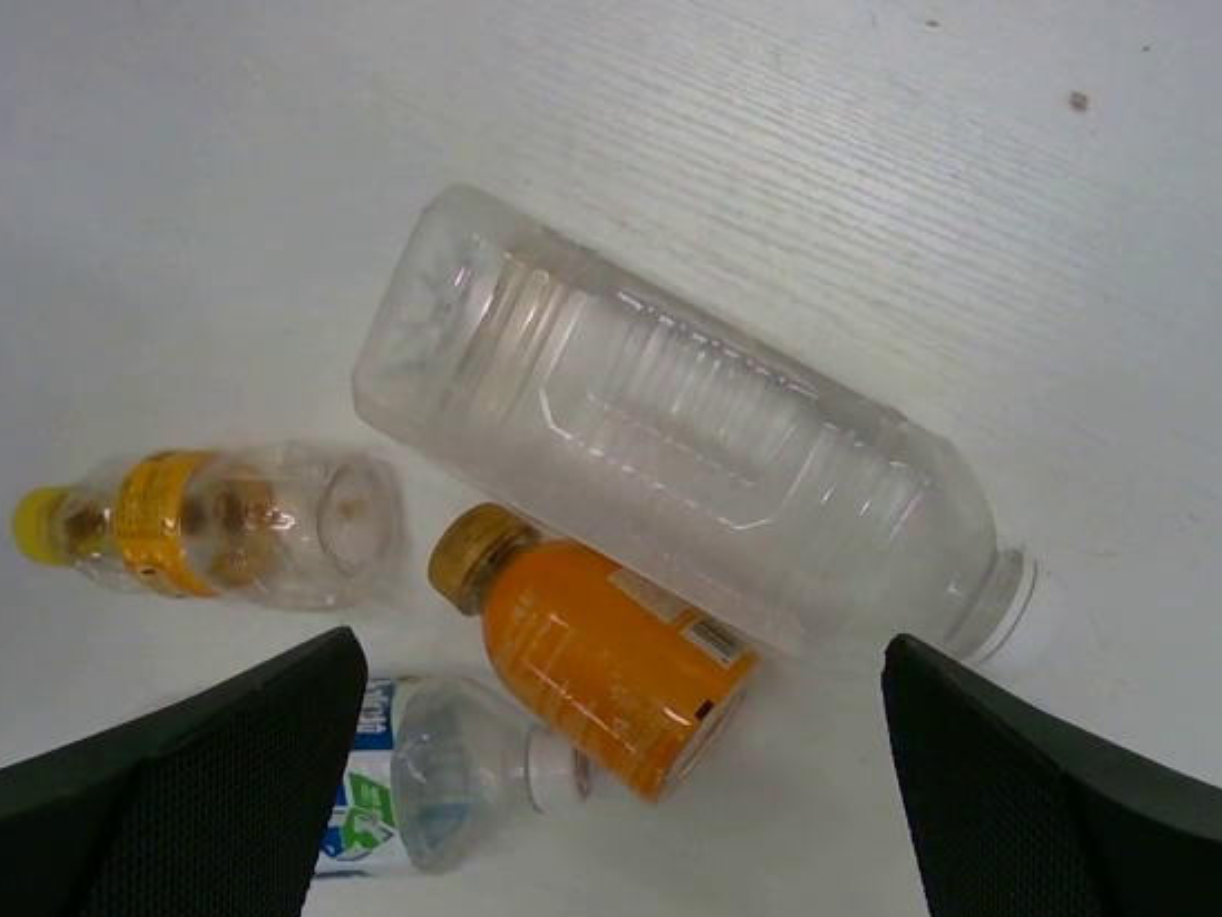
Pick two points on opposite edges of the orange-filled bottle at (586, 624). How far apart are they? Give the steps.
Physical span ≈ 5.7 cm
Edge pixels: (527, 706), (626, 571)
Apparent span = √((626 − 527)² + (706 − 571)²) = 167 px
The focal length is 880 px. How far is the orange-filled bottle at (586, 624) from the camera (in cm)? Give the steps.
Distance = focal length × physical span / apparent span = 880 × 5.7 / 167 = 30.0 cm
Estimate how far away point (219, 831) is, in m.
0.10
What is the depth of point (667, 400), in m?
0.29
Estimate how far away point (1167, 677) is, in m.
0.32
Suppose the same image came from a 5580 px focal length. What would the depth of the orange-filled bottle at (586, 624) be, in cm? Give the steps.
Distance = focal length × physical span / apparent span = 5580 × 5.7 / 167 = 190.5 cm
